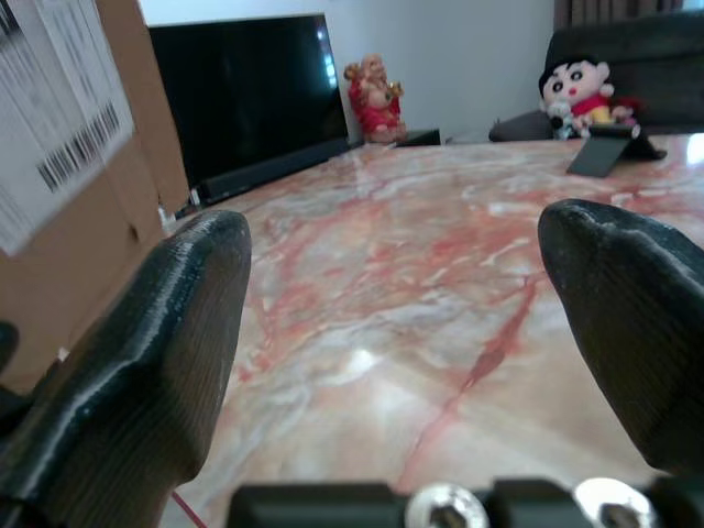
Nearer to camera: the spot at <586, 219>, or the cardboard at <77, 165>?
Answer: The spot at <586, 219>
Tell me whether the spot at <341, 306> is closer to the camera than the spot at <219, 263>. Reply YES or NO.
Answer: NO
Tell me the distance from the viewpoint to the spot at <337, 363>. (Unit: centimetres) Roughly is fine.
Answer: 32 centimetres
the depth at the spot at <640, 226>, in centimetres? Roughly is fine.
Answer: 7 centimetres
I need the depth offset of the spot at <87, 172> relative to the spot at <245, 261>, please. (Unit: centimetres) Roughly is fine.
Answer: 11 centimetres
